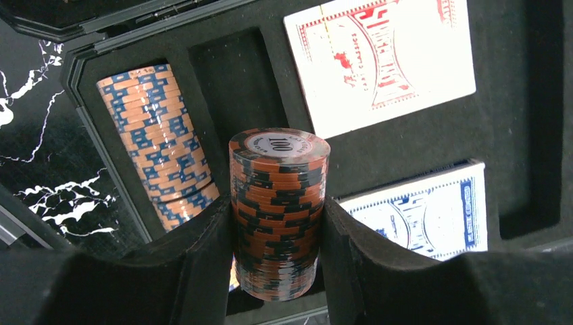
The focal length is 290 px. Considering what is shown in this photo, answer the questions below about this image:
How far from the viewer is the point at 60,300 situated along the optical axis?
0.035m

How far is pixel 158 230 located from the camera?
0.181 metres

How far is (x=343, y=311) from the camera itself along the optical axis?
87 mm

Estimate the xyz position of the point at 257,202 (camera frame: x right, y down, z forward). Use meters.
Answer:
(-0.009, 0.013, 0.105)

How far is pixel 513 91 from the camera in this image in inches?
7.27

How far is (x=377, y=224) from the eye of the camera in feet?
0.589

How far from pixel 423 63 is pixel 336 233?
109mm

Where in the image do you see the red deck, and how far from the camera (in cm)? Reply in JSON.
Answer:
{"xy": [378, 61], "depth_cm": 15.1}

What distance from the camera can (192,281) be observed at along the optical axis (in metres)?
0.074

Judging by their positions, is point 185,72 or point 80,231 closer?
point 185,72

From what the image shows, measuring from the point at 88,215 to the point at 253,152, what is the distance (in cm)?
20.0

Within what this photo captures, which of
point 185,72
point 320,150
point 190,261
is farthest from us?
point 185,72

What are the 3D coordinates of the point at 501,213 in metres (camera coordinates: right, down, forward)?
(0.161, 0.035, 0.212)

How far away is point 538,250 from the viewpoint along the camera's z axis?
0.199 meters

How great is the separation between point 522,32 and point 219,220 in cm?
20.7

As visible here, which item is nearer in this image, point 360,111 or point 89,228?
point 360,111

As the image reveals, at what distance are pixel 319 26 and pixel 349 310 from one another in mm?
126

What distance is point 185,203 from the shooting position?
16.0 centimetres
